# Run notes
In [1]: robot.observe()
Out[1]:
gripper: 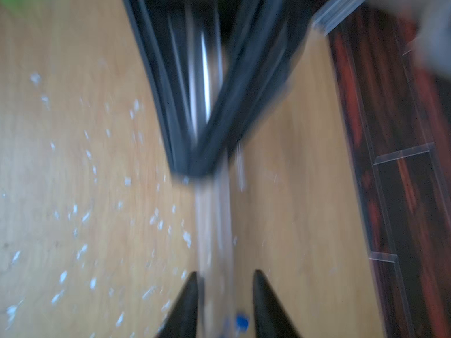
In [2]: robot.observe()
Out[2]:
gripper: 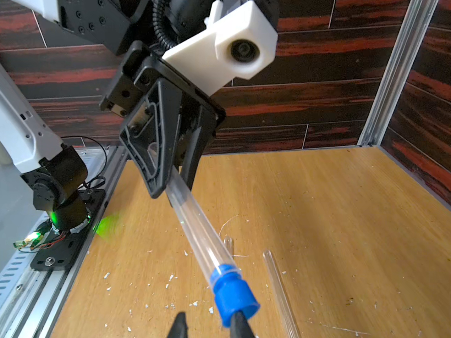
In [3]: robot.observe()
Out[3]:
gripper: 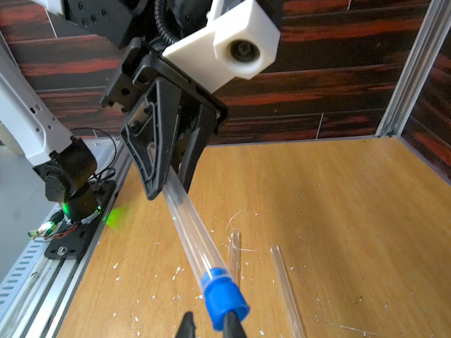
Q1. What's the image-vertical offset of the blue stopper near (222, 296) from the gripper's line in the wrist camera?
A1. 8 millimetres up.

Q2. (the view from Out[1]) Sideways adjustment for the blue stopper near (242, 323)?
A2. 30 millimetres to the right.

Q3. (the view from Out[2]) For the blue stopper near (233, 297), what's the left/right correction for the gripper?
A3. 12 millimetres to the right.

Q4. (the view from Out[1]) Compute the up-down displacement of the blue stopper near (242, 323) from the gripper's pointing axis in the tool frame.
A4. 227 millimetres down.

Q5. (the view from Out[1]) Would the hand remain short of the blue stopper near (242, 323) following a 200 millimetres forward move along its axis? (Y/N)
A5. N.

